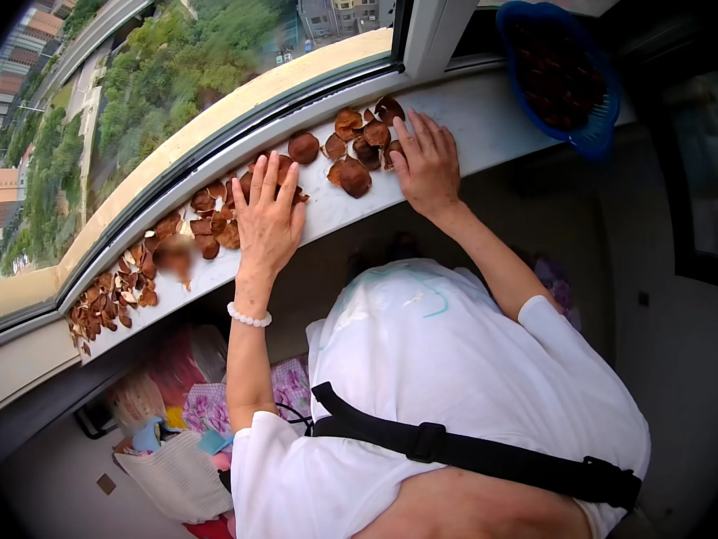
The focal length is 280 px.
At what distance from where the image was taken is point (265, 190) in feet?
1.092

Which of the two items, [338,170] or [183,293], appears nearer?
[338,170]

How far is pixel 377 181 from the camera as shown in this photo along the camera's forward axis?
0.369 m

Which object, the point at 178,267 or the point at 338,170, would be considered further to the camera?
the point at 178,267

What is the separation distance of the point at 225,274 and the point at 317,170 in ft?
0.709

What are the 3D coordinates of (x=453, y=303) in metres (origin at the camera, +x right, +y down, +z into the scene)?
(0.113, 0.041, 0.314)

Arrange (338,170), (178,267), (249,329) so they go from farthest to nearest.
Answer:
(178,267), (338,170), (249,329)

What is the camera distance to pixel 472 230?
0.343 m

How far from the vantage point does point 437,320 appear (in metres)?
0.287

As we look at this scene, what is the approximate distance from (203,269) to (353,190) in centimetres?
27.4

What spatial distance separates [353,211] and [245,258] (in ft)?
0.528

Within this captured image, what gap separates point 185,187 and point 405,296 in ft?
1.224

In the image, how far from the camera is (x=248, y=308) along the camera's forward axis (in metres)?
0.334

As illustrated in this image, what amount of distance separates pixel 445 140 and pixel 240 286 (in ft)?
1.108

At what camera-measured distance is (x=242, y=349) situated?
328 mm

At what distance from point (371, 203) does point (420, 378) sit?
9.74 inches

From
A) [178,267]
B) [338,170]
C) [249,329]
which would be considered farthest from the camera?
[178,267]

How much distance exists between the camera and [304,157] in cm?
35.2

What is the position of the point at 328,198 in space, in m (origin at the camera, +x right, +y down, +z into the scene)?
(-0.043, -0.100, 0.377)

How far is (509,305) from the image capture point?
0.347 meters

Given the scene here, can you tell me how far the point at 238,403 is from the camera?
12.45 inches

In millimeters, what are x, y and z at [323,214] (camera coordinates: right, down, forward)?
(-50, -77, 379)
